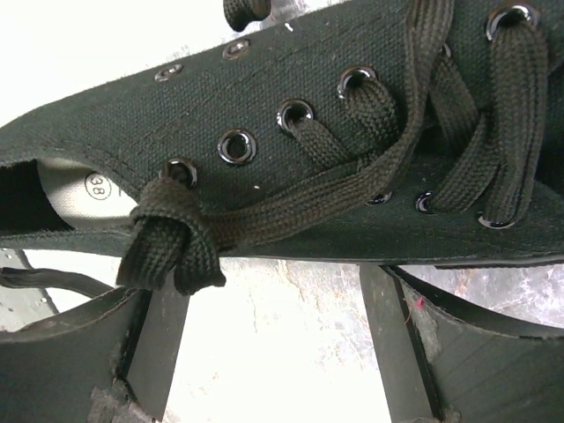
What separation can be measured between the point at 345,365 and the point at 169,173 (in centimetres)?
14.7

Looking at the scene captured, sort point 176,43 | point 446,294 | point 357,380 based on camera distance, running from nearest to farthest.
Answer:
point 446,294 < point 176,43 < point 357,380

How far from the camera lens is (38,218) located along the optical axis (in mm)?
145

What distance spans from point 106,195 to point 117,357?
3.52 inches

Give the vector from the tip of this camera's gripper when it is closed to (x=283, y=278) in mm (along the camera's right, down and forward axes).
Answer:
(3, 12, 19)

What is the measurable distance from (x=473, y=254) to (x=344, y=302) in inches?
3.00

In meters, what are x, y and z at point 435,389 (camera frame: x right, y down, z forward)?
(0.036, 0.041, 0.078)

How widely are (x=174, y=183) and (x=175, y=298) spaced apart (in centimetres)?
5.9

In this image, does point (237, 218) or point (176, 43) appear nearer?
point (237, 218)

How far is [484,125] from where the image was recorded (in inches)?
2.96

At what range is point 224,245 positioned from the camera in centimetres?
8.0

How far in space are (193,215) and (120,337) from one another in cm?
3.6

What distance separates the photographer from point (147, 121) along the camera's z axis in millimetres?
88

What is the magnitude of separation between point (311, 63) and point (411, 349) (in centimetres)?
7.8

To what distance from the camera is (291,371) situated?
0.195 m

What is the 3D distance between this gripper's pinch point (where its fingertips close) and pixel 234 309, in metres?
0.054

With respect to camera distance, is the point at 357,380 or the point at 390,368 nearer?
the point at 390,368

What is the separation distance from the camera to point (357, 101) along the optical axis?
0.079 metres

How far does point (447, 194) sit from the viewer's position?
3.41 inches

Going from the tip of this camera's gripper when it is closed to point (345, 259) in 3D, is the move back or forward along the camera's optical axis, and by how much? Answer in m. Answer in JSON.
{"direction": "back", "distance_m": 0.035}

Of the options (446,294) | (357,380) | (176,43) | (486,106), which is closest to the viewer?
(486,106)

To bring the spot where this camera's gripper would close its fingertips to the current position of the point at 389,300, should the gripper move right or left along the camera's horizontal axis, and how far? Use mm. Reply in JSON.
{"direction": "right", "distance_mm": 37}

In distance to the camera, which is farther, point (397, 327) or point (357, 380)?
point (357, 380)

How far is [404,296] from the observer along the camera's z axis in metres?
0.098

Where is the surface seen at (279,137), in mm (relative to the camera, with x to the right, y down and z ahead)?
(0, -18, 85)

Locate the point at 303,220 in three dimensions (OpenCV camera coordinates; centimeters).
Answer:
(0.5, 0.2, 8.1)

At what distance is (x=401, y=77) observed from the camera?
7.8cm
